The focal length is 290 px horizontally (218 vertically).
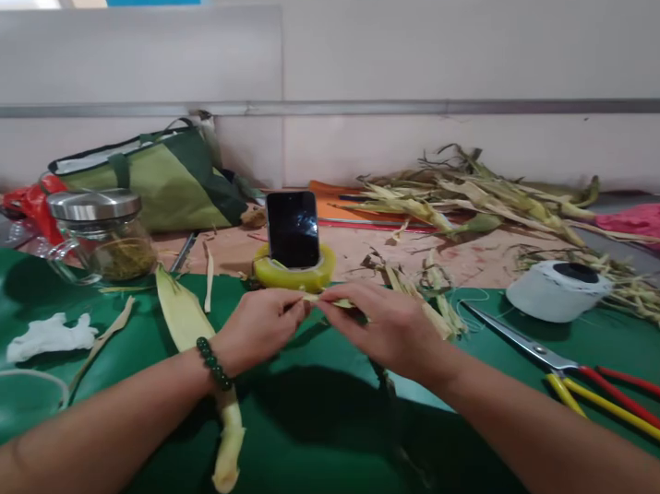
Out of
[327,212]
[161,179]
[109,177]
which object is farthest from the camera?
[327,212]

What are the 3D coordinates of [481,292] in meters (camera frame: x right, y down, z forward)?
(0.212, 0.082, 0.481)

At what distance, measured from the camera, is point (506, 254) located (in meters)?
0.582

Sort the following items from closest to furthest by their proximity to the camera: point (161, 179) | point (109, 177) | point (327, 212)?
point (109, 177) < point (161, 179) < point (327, 212)

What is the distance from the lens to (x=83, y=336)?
0.316 m

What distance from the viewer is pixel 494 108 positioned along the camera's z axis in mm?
596

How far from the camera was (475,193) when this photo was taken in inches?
25.60

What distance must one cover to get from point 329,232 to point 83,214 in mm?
402

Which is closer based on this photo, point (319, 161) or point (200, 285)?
point (200, 285)

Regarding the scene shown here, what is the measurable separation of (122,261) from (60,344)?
0.151m

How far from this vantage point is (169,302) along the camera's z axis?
359 millimetres

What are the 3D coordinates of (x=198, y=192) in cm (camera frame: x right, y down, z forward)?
(-23.3, -12.7, 46.8)

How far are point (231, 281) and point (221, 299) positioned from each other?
0.147 feet

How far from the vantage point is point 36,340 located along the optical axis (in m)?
0.297

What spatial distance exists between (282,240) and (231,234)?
0.169 metres

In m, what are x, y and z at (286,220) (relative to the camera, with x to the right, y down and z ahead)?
(-0.064, -0.051, 0.416)

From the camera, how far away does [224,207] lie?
53.0cm

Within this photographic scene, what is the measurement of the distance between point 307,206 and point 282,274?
0.137 meters

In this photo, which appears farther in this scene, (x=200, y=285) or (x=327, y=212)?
(x=327, y=212)

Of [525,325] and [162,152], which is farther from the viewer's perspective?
[525,325]

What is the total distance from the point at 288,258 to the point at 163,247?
9.95 inches

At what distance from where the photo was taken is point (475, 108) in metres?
0.586

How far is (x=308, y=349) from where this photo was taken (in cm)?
35.9
